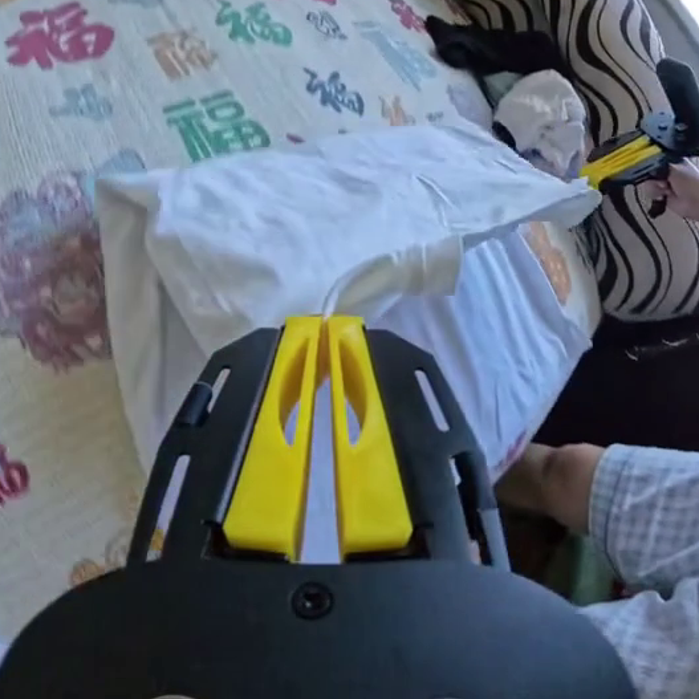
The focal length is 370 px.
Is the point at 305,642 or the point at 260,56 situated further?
the point at 260,56

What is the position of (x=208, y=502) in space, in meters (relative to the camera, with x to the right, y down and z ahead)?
(-0.027, 0.030, 0.067)

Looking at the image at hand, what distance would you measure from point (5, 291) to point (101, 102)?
0.727 feet

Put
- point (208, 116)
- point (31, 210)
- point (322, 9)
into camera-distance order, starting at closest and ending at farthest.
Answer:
point (31, 210)
point (208, 116)
point (322, 9)

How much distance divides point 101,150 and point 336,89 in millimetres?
328

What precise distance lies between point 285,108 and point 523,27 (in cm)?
95.5

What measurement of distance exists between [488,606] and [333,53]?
638mm

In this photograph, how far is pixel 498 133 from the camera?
26.21 inches

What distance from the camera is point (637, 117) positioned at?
1.962 feet

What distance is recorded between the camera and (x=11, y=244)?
227 mm

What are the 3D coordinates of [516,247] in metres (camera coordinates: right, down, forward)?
(0.278, -0.162, 0.567)

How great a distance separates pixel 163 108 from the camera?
314mm

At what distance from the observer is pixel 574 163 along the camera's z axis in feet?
2.144

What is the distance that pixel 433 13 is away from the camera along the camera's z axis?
0.710 meters

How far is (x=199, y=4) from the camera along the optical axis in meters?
0.351

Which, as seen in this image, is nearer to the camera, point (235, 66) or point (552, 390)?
point (235, 66)

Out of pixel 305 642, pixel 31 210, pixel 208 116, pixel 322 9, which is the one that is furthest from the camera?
pixel 322 9

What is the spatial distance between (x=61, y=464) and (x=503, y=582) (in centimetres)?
31.5

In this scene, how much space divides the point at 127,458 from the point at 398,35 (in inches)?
32.69

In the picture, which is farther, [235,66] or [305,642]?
[235,66]

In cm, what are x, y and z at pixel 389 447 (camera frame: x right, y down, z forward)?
(0.9, 2.1, 8.0)

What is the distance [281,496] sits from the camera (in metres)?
0.070

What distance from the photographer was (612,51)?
0.569 metres
